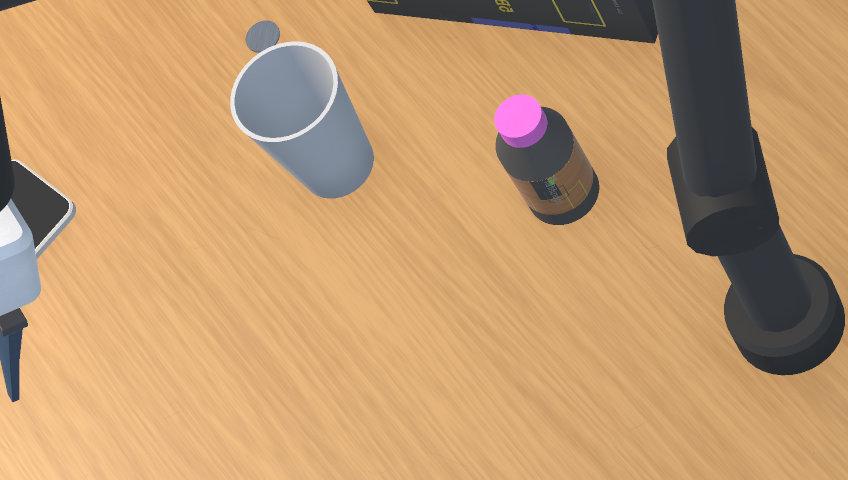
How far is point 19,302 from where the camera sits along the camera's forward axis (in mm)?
1431

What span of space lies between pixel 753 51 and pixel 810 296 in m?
0.204

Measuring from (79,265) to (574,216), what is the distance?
35.0 centimetres

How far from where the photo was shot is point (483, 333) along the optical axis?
5.633ft

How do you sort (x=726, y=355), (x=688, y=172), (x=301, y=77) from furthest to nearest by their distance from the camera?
(x=301, y=77)
(x=726, y=355)
(x=688, y=172)

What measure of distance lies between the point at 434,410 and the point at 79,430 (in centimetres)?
24.6

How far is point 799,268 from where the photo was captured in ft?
5.212

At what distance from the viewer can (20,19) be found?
6.422 ft

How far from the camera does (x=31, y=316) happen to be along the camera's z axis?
1.836 meters

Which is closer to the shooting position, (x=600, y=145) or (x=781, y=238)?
(x=781, y=238)

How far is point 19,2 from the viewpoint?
128.7cm

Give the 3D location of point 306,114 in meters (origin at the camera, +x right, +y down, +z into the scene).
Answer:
(-0.078, -0.083, 1.799)

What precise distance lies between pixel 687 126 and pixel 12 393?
40.5 centimetres

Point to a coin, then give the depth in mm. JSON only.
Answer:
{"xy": [262, 36], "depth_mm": 1877}

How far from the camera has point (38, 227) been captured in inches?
73.13

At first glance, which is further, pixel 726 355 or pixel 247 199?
pixel 247 199

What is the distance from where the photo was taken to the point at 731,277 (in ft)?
5.128

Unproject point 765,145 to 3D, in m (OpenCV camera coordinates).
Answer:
(0.215, -0.059, 1.712)
